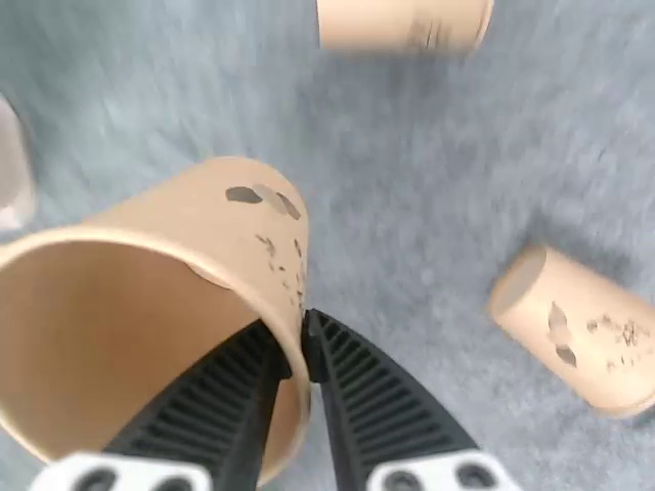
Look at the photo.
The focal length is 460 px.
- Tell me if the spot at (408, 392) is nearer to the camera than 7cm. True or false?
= False.
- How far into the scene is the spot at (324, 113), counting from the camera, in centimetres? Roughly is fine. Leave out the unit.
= 28
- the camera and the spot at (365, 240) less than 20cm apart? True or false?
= False.
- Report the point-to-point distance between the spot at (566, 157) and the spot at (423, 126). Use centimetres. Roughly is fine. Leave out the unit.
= 10
